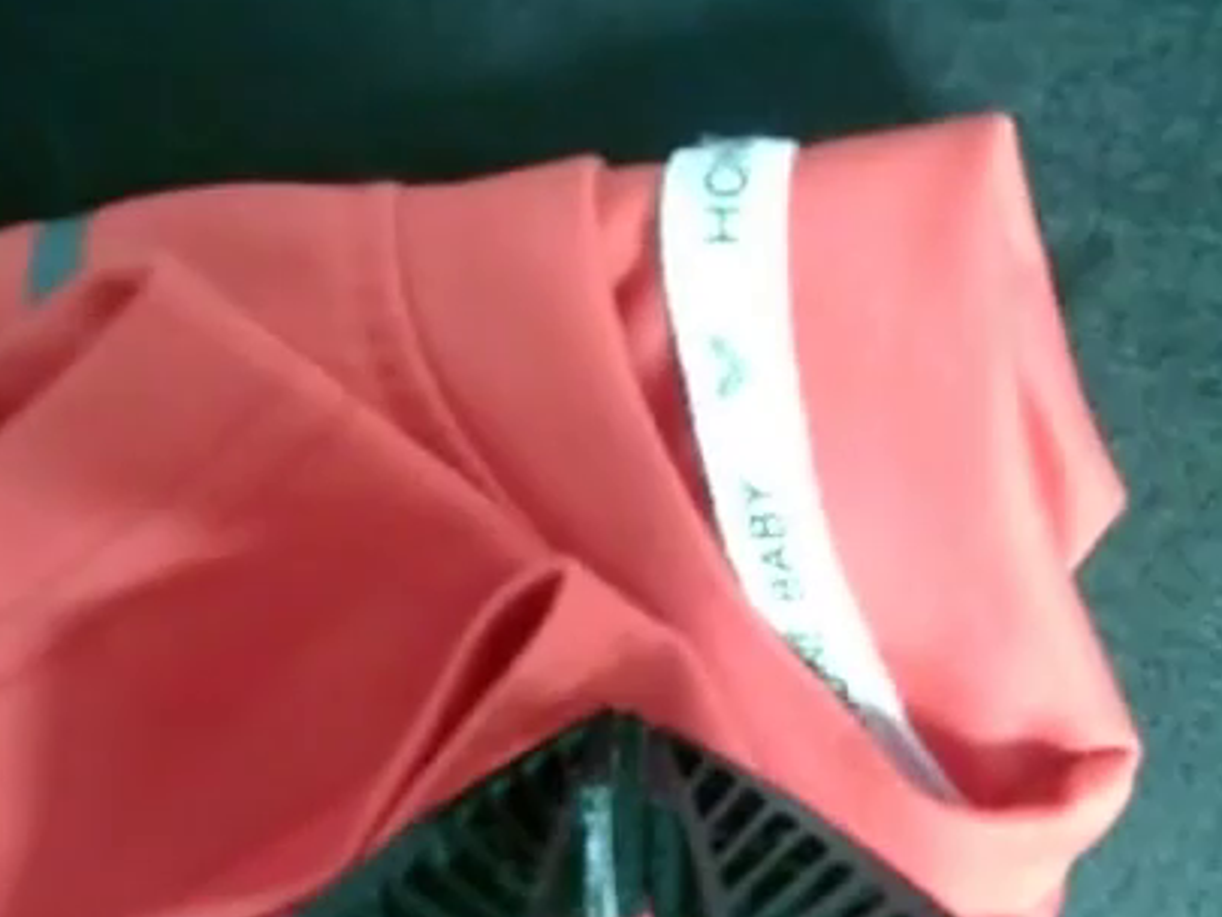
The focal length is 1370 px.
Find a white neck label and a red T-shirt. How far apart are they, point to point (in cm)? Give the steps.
White neck label: at (749, 411), depth ≈ 11.9 cm
Red T-shirt: at (194, 592), depth ≈ 12.5 cm
Gap across the image ≈ 5.3 cm
Depth gap = 12.5 - 11.9 = 0.6 cm
Distance = sqrt(gap across the image^2 + depth gap^2) = sqrt(5.3^2 + 0.6^2) = 5.3 cm
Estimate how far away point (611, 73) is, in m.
0.138
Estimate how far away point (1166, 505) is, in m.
0.152
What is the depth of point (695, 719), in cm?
12.4
